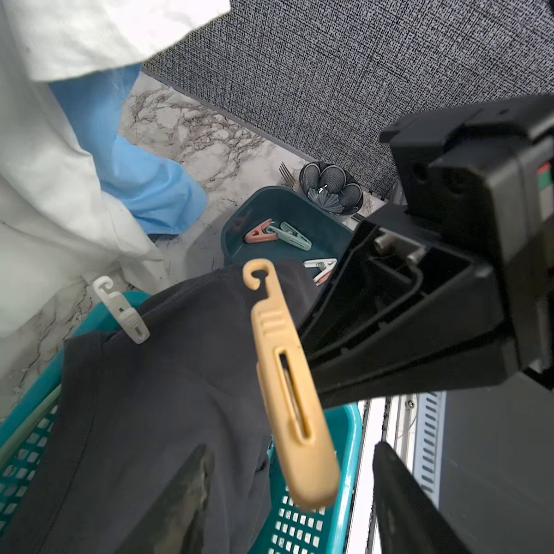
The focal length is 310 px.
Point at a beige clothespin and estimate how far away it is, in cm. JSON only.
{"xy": [286, 383], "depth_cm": 8.6}
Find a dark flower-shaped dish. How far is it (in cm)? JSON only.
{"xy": [332, 185], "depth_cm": 55.3}
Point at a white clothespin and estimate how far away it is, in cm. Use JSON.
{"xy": [121, 310], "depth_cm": 24.0}
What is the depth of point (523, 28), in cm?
46.8
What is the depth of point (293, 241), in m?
0.49
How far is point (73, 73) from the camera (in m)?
0.15
